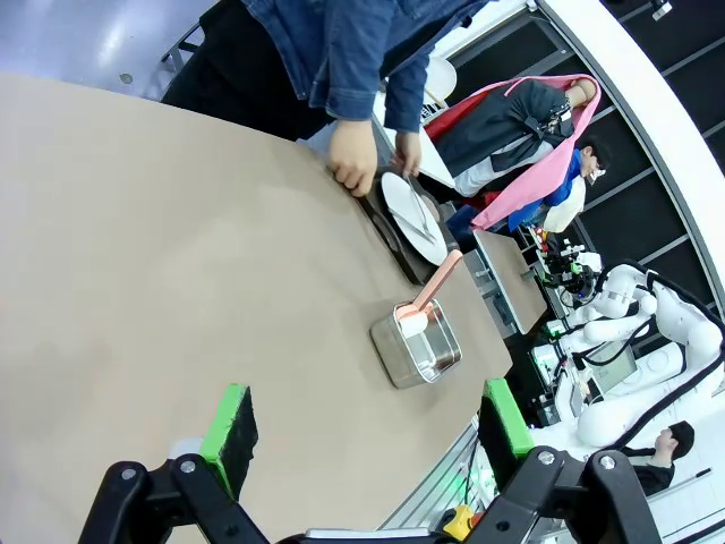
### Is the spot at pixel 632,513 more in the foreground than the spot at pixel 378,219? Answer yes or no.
yes

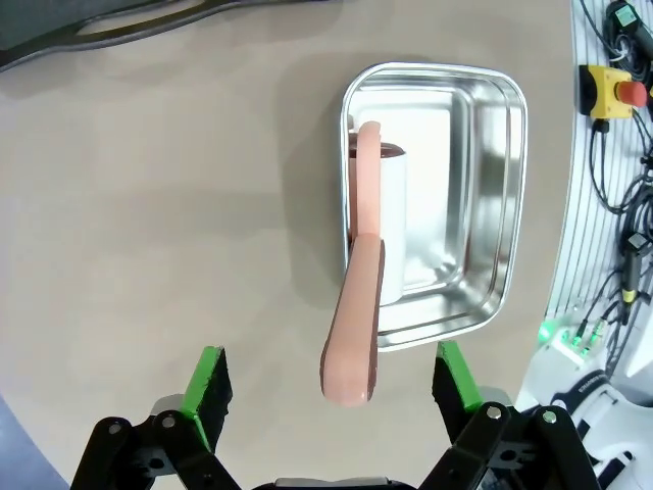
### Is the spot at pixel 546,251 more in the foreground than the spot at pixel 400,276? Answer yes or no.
no

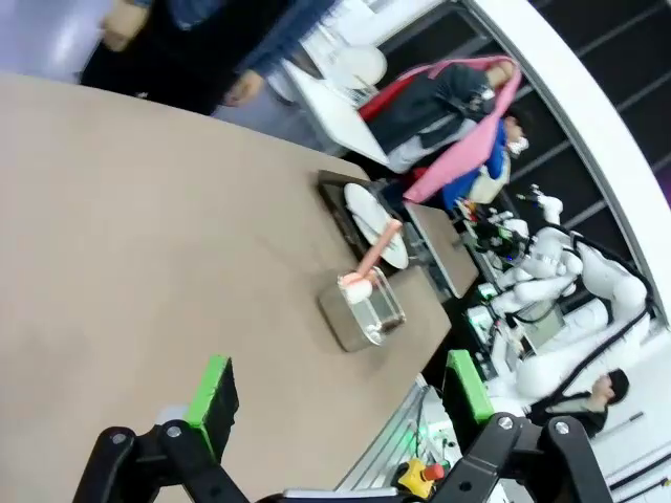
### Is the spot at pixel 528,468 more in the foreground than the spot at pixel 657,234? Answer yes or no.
yes

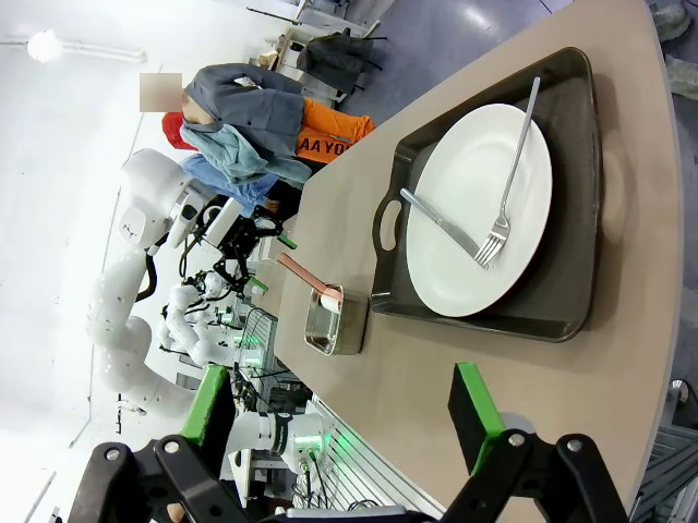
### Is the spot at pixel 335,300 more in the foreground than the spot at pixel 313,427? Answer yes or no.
yes

